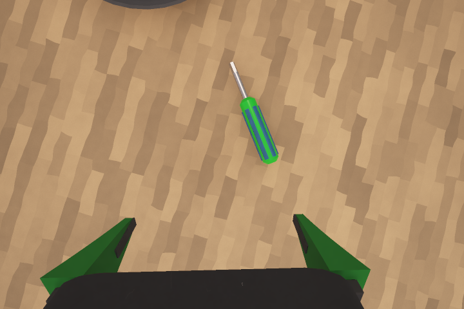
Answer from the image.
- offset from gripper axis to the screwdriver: Right by 3.3 centimetres; up by 3.5 centimetres.
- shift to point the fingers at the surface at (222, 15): Right by 0.3 centimetres; up by 12.2 centimetres.
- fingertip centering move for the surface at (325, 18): Right by 10.4 centimetres; up by 12.0 centimetres.
